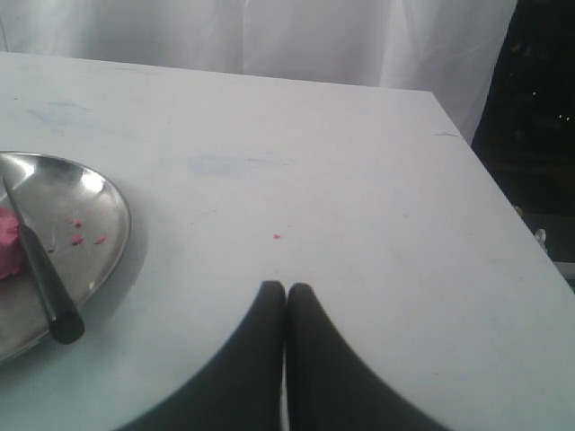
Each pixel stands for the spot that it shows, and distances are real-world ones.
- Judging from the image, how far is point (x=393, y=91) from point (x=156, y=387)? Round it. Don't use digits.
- fifty-five centimetres
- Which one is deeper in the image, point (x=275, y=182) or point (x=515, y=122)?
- point (x=515, y=122)
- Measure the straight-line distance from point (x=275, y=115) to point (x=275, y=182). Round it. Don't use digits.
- sixteen centimetres
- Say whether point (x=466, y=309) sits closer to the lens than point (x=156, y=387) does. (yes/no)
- no
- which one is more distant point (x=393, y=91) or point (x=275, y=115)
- point (x=393, y=91)
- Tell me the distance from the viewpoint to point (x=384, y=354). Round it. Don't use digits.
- thirty centimetres
